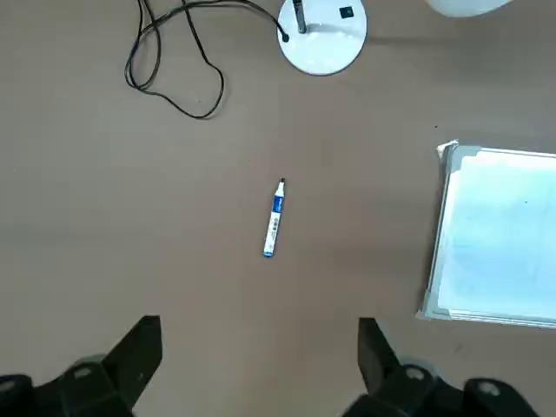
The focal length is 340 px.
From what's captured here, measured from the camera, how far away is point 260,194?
22.60 inches

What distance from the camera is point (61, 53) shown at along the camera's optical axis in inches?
21.83

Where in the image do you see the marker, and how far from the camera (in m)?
[274, 218], 0.568 m

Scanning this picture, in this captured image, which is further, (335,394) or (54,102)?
(335,394)

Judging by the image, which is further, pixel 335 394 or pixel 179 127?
pixel 335 394

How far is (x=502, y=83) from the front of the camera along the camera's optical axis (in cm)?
53.4

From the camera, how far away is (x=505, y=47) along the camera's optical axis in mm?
526

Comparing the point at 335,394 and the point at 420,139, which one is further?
the point at 335,394

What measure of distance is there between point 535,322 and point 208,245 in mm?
579

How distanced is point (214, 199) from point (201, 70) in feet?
0.70

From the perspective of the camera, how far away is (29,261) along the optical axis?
606mm

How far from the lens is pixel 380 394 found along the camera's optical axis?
83 millimetres

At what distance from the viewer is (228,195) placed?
57.6 cm

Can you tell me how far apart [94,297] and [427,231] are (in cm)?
60.4

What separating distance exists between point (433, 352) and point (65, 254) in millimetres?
684

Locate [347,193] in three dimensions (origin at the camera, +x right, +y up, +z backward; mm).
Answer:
(114, 34, -569)

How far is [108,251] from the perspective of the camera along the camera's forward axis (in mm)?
598

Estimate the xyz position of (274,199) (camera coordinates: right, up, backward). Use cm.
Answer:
(-0.8, 2.3, -56.5)
